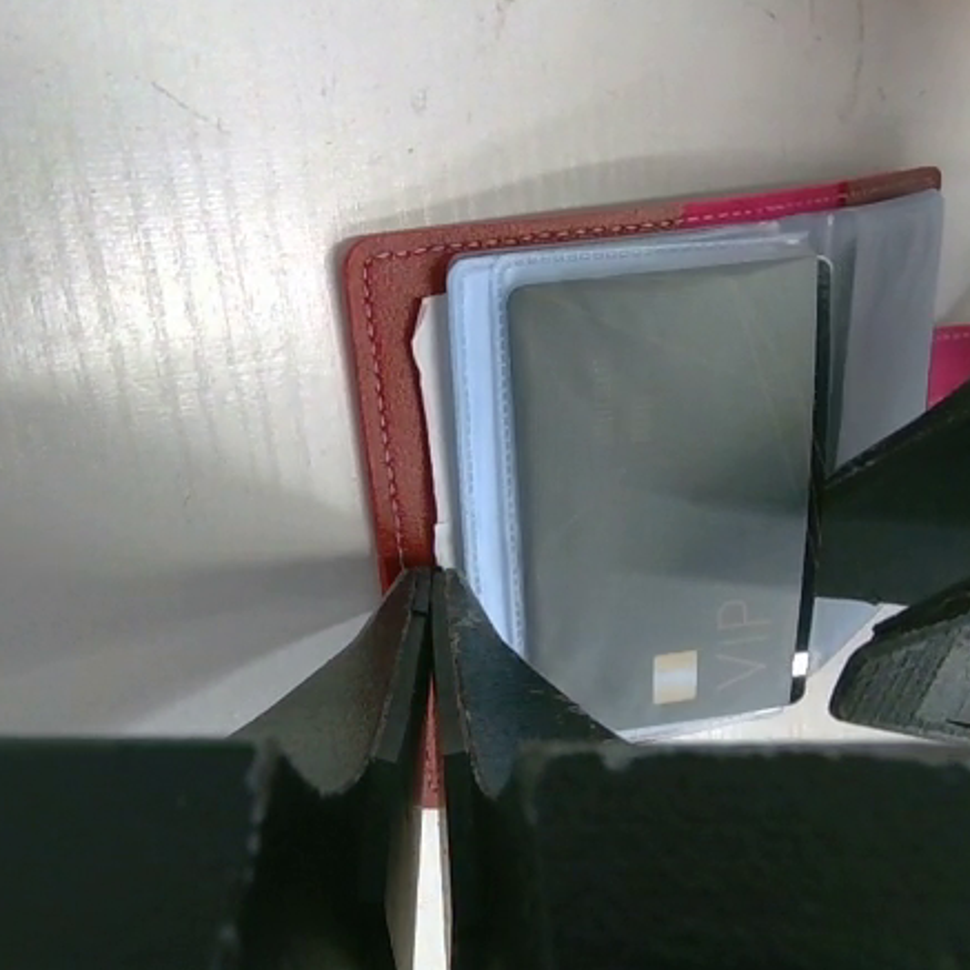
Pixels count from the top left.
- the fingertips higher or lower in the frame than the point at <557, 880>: higher
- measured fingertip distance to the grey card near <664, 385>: 5 centimetres
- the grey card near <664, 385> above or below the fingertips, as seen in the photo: above
